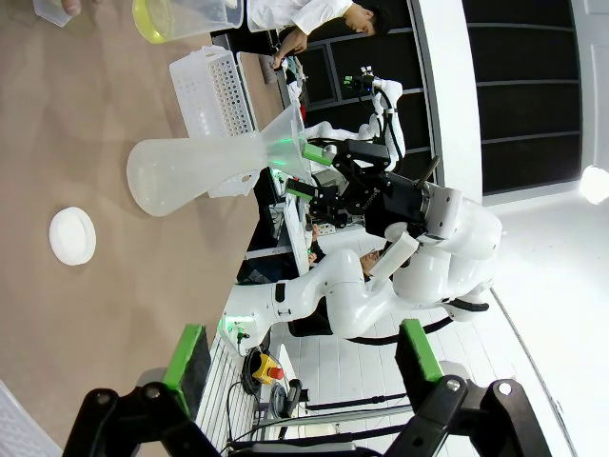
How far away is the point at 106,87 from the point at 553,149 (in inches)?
235.21

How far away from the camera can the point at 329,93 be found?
4328 mm

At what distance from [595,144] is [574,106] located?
0.745 meters

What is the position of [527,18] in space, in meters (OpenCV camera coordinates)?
(3.122, -3.001, 3.351)

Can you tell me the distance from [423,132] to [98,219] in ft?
15.913

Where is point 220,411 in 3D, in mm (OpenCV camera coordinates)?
(-205, 440, 764)

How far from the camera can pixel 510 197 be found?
4.791 m

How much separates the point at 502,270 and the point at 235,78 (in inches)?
154.61

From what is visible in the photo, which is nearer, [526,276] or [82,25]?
[82,25]

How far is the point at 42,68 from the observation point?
23.7 centimetres

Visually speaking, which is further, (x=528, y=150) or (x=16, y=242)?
(x=528, y=150)

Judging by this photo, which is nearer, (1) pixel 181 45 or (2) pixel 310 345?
(1) pixel 181 45

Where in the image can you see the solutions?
[150,19]

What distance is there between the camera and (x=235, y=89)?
0.727 m

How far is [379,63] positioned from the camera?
4.084m

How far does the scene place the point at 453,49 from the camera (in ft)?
11.933

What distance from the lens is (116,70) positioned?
1.214 feet

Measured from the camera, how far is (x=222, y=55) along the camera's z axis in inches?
26.36
